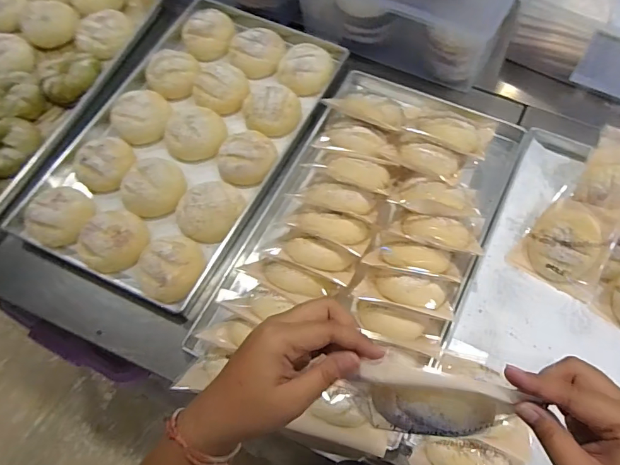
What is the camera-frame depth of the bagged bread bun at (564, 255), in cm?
65.1
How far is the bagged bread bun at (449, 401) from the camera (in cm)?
31.5
